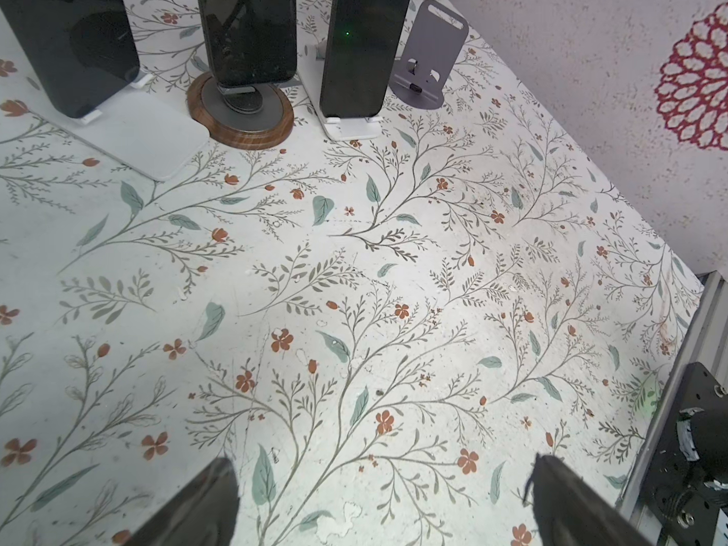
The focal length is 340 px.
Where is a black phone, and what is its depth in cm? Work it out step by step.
Location: (245, 1)
Edge pixels: (203, 33), (295, 32)
Size in pixels = sqrt((295 - 203)**2 + (33 - 32)**2) = 92 px
Physical size ~ 6.8 cm
Depth = focal length * physical size / size in pixels = 340 * 6.8 / 92 = 25.1 cm
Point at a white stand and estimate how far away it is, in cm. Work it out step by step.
Location: (135, 128)
Edge pixels: (99, 150), (142, 71)
Size in pixels = sqrt((142 - 99)**2 + (150 - 71)**2) = 90 px
Physical size ~ 6.8 cm
Depth = focal length * physical size / size in pixels = 340 * 6.8 / 90 = 25.7 cm
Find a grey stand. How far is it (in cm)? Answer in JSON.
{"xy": [420, 72], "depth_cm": 40.9}
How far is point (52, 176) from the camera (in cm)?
24.8
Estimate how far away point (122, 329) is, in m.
0.224
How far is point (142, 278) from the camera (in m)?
0.241
